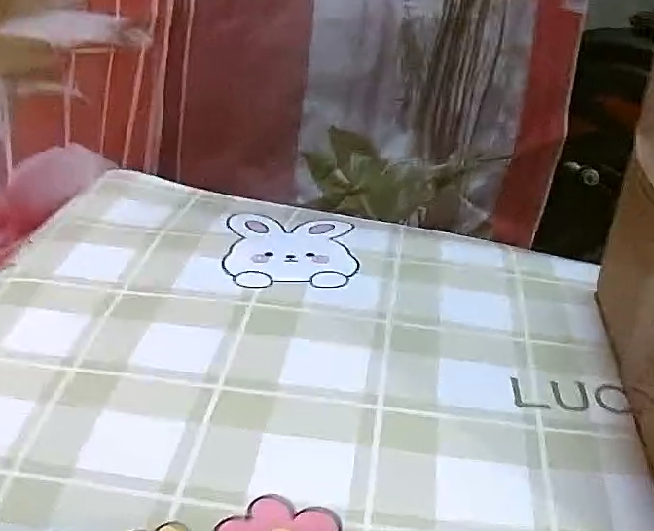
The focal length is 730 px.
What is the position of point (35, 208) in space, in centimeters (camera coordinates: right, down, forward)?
(-18.5, -4.2, 43.5)

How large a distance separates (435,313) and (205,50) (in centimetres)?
25.8

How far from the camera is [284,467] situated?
0.247 m

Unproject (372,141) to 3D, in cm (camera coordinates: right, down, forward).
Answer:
(3.7, -11.0, 63.7)

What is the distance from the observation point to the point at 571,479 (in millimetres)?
247

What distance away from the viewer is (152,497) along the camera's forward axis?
0.757 feet

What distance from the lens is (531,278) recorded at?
0.377 m

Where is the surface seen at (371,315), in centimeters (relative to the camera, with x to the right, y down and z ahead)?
(2.0, 2.3, 33.3)

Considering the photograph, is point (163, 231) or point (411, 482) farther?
point (163, 231)

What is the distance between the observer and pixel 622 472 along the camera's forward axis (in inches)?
9.90

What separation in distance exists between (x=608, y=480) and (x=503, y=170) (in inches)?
22.14

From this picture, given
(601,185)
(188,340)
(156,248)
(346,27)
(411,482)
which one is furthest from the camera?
(601,185)

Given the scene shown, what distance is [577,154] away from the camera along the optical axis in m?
1.027

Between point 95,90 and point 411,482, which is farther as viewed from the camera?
point 95,90

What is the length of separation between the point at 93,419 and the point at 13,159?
0.710ft

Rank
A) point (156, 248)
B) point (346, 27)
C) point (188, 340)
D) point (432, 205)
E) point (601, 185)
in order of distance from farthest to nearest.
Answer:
point (601, 185)
point (432, 205)
point (346, 27)
point (156, 248)
point (188, 340)

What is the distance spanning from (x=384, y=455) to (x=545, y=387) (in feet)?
0.277

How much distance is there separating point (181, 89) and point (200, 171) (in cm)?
7.1

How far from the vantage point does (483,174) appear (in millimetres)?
752

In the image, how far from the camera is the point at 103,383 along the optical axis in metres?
0.281

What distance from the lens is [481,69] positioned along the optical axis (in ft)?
2.223

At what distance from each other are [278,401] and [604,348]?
0.156 m
